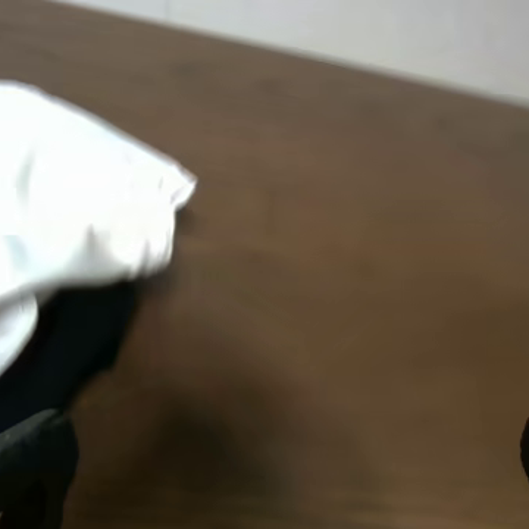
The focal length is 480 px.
Test item: indicate whether the white garment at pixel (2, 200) is located left or right of the gripper.
I'm going with left.
How far away does the white garment sit from the point where this was shot? Round it.
The white garment sits about 0.20 meters away.
